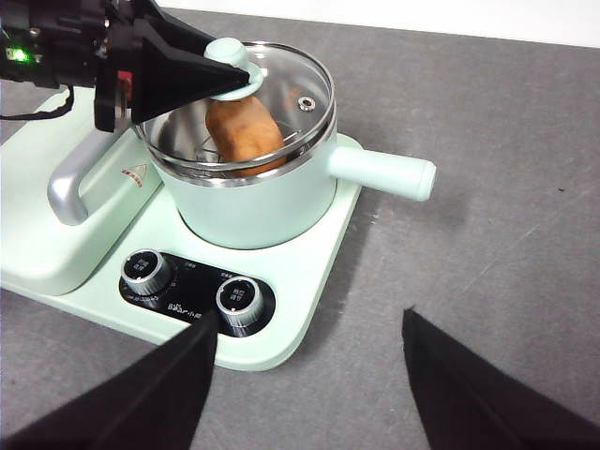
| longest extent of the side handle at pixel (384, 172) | 8.3 cm. |
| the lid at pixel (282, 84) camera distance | 36.7 cm. |
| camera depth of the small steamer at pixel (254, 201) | 31.6 cm. |
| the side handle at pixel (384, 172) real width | 2.9 cm. |
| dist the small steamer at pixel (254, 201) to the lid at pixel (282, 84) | 11.6 cm. |
